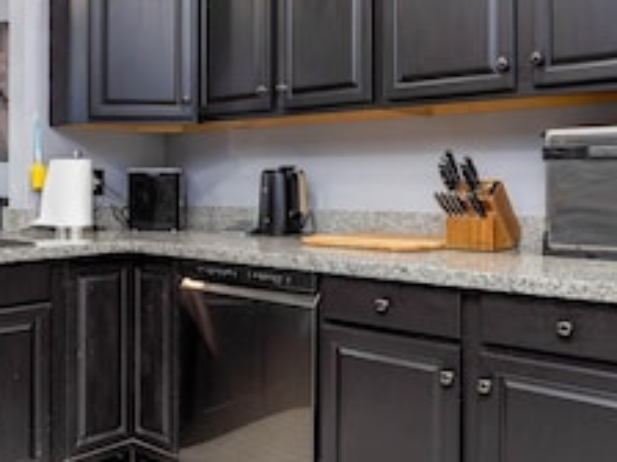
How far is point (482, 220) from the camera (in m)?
2.467
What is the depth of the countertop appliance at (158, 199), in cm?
339.1
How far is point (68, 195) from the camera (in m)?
2.904
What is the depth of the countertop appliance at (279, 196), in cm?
309.6
